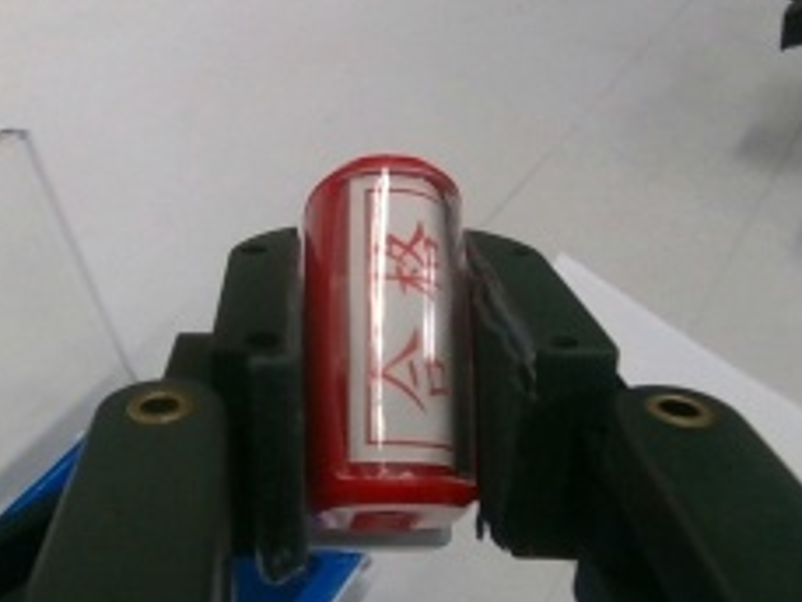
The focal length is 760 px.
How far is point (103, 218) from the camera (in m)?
0.28
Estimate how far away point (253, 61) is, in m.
0.36
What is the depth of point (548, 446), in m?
0.09
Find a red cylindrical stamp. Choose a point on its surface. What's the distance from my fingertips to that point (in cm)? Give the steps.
Where the fingertips would meet: pixel (359, 334), depth ≈ 10.8 cm
Red cylindrical stamp: pixel (383, 253), depth ≈ 10.2 cm
Ahead = object depth − fingertip depth = 10.2 − 10.8 = -0.6 cm
Right of the fingertips ≈ 0.3 cm
Down from the fingertips ≈ -1.1 cm
Distance = √(ahead² + right² + down²) = √((-0.6)² + 0.3² + (-1.1)²) = 1.3 cm
